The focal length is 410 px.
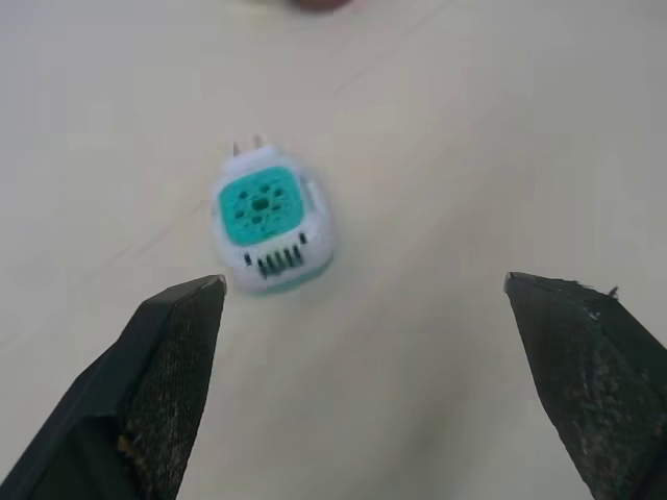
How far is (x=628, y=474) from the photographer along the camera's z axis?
61mm

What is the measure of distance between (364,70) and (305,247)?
0.436 ft

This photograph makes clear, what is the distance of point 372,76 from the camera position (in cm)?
24.9

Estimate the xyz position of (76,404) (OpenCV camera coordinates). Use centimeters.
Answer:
(-3.7, 2.2, 5.8)

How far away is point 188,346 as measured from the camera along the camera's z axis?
77 millimetres

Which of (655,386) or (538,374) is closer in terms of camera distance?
(655,386)

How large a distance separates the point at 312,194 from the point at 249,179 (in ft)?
0.10

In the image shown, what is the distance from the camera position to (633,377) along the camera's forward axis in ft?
0.20

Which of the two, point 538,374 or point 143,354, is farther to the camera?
point 538,374

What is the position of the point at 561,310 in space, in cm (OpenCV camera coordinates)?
(4.4, 1.1, 7.8)

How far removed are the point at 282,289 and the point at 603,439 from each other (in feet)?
0.45

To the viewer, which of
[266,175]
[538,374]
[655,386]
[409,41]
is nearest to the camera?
[655,386]

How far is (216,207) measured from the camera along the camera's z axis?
0.20m

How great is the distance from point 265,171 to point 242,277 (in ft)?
0.18

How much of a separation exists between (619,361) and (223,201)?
0.563 ft

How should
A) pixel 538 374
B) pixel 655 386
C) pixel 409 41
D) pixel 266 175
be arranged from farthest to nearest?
pixel 409 41, pixel 266 175, pixel 538 374, pixel 655 386

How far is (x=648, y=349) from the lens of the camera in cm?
6.3

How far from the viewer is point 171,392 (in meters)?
0.07

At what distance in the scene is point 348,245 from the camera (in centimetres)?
19.1

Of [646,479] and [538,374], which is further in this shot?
[538,374]

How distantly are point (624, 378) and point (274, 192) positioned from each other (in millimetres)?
159

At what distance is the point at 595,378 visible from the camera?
68mm

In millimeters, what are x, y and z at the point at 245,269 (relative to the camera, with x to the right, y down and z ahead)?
(-40, 8, 186)
